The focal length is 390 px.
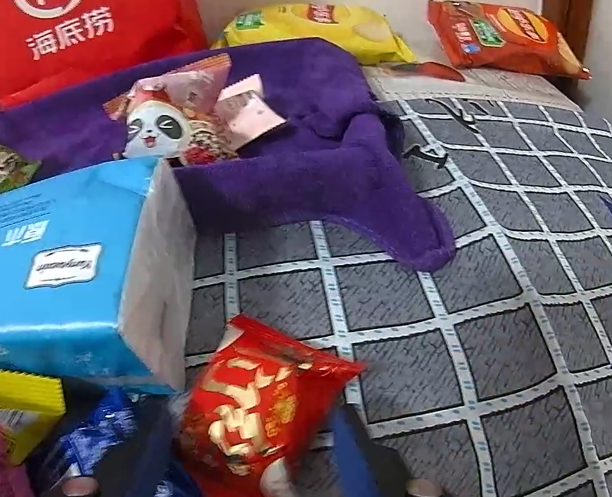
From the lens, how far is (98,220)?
0.391ft

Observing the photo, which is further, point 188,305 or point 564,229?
point 564,229

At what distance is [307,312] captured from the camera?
6.25 inches

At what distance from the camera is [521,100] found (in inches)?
12.07

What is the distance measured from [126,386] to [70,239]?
0.055 metres

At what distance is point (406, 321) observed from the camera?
6.03 inches

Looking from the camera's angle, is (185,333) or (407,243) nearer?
(185,333)

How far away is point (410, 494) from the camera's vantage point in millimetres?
69

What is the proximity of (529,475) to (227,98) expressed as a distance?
0.268m

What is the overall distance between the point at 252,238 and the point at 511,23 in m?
0.421

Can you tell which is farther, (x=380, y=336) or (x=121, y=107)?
(x=121, y=107)

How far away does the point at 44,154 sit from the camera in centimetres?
27.9

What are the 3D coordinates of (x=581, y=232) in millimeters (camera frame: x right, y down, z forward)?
(157, -16, 184)

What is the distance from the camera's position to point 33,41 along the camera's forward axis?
28.1cm

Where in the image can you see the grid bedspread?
(469, 363)

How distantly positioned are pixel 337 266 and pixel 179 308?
0.229 ft

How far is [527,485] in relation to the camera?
102 millimetres

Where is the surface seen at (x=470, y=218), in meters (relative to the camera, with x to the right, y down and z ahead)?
(0.082, -0.017, 0.185)
